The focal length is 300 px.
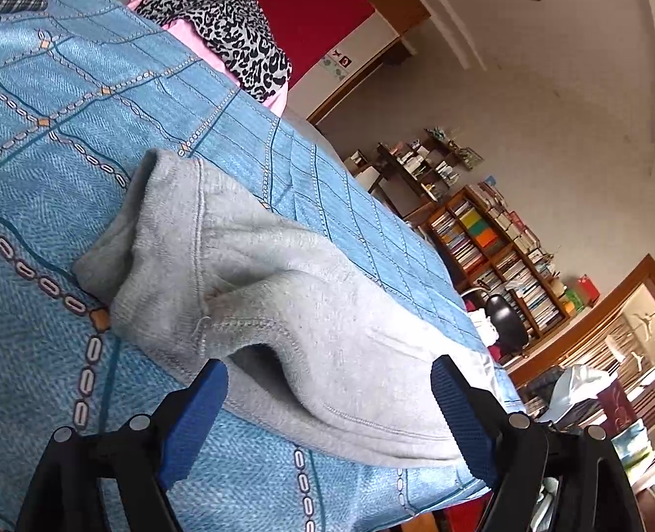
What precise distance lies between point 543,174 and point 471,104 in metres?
1.58

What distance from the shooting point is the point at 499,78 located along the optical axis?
3.13 metres

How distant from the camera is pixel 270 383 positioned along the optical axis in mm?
172

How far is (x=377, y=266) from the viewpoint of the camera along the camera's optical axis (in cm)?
58.9

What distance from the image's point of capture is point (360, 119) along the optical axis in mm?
4591

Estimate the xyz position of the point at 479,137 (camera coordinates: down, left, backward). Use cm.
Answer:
(-155.9, -181.1, -305.2)

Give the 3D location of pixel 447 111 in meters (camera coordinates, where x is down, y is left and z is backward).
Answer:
(-2.130, -1.625, -3.525)

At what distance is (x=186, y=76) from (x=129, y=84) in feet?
0.76

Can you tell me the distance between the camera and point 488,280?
92.13 inches

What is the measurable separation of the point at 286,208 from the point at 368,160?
3.75 m

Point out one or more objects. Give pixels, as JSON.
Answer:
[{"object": "grey fleece sweatpants", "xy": [254, 298]}]

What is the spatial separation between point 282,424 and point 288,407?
12 mm

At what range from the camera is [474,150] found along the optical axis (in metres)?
3.03

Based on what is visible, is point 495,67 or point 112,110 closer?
point 112,110

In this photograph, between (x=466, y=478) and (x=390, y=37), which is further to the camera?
(x=390, y=37)

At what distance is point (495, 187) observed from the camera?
265.0 centimetres

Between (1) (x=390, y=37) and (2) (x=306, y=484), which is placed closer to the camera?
(2) (x=306, y=484)

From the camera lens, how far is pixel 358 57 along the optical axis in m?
3.31
